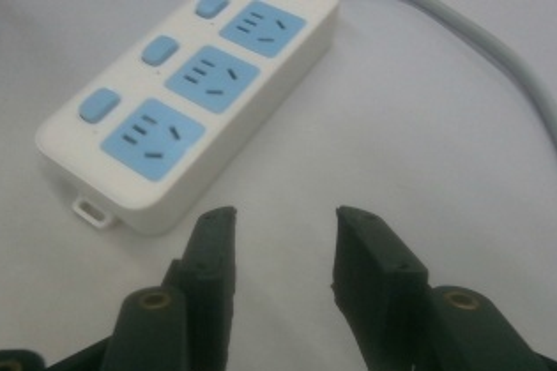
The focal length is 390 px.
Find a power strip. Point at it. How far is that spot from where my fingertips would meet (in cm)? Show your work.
Where the fingertips would meet: pixel (282, 241), depth ~ 11.2 cm
Power strip: pixel (142, 138), depth ~ 16.5 cm
Ahead = object depth - fingertip depth = 16.5 - 11.2 = 5.3 cm
Right of the fingertips ~ -5.6 cm
Down from the fingertips ~ -4.0 cm
Total distance = sqrt(ahead**2 + right**2 + down**2) = sqrt(5.3**2 + (-5.6)**2 + (-4.0)**2) = 8.7 cm
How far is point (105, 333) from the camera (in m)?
0.16
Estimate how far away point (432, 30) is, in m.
0.23
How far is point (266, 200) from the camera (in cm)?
18.3
